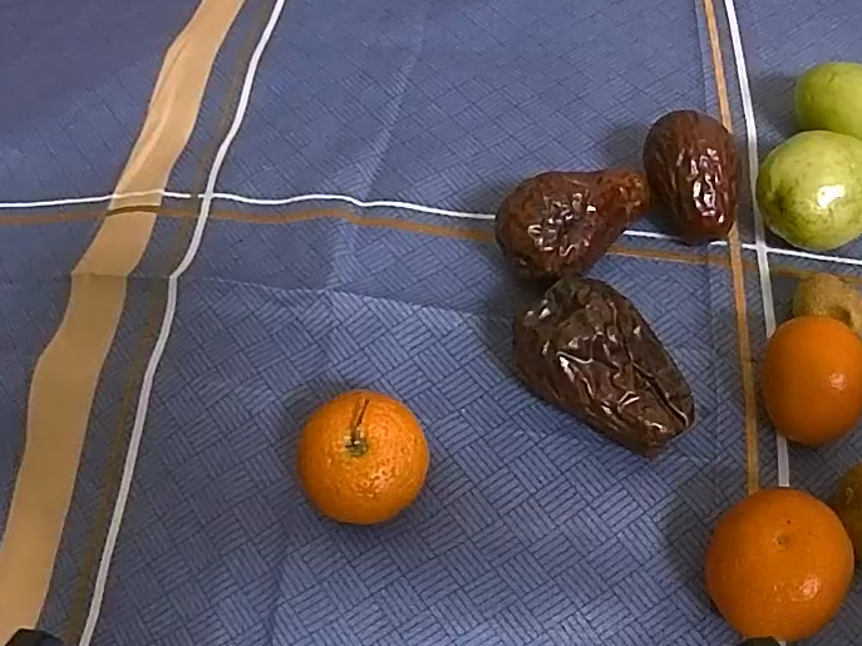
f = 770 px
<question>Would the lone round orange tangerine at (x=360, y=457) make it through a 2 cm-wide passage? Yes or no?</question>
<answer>No</answer>
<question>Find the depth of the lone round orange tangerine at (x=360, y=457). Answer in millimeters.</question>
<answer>196 mm from the camera.</answer>
